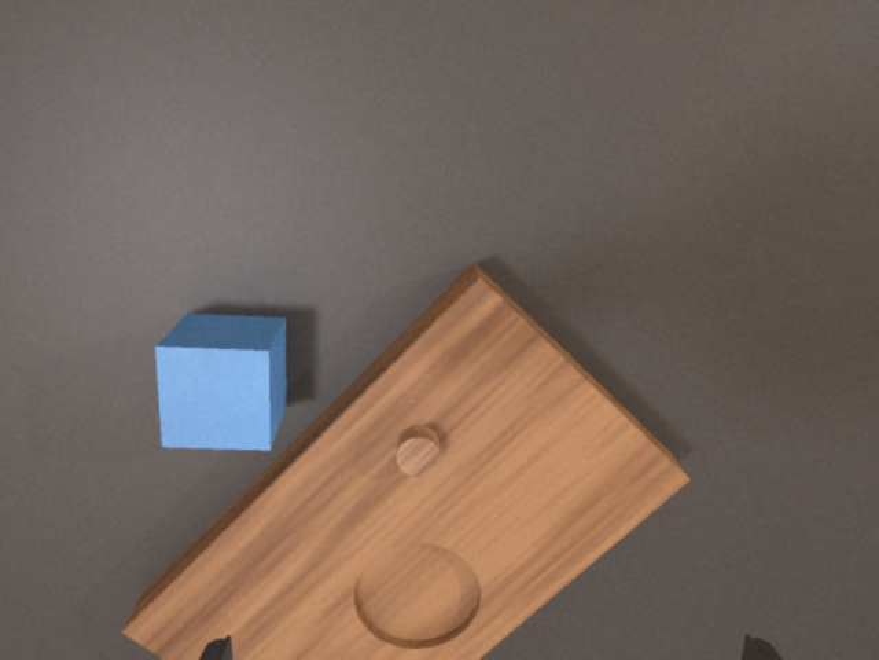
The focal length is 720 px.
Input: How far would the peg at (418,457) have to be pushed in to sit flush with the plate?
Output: About 0.007 metres.
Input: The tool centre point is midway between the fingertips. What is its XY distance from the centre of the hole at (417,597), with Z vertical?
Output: About 0.067 metres.
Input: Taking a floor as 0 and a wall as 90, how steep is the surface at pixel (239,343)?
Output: About 89°.
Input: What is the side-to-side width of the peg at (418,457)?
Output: About 0.012 metres.
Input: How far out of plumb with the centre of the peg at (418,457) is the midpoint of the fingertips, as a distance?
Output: About 0.018 metres.
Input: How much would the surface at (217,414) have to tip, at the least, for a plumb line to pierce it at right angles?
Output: About 0°.
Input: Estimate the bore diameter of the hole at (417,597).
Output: About 0.038 metres.
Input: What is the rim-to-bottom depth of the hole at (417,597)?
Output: About 0.004 metres.
